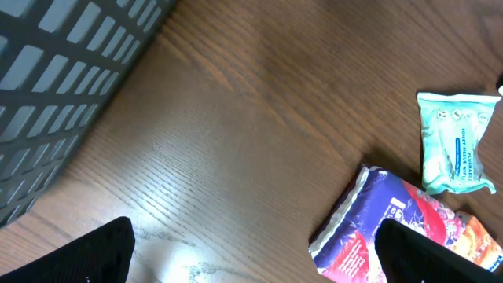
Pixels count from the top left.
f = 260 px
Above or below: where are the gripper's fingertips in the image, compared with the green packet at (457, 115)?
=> below
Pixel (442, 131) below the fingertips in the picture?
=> no
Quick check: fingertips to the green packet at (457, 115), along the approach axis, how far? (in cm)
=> 20.6
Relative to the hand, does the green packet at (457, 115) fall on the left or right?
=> right
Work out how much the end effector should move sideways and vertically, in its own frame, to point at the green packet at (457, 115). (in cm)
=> right: 23.5, then down: 2.8
